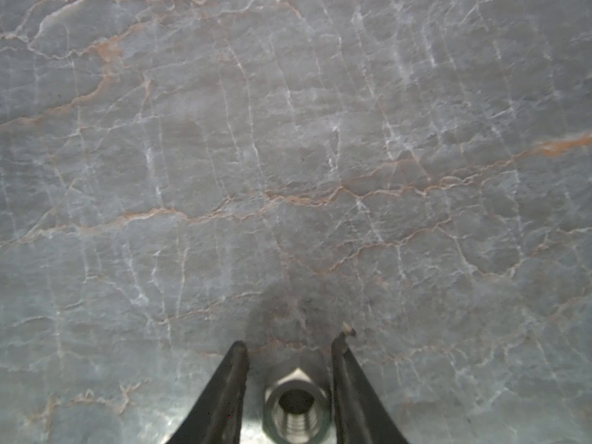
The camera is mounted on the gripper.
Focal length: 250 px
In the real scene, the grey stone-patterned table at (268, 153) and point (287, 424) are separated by 101 mm, point to point.
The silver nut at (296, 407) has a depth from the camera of 96 mm.
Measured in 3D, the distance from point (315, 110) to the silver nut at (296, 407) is 112 mm.
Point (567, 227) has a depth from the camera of 106 mm.
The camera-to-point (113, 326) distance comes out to 102 mm.
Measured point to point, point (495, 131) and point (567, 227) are 45 mm apart.
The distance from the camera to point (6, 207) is 104 mm.
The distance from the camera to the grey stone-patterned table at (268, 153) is 107 mm.
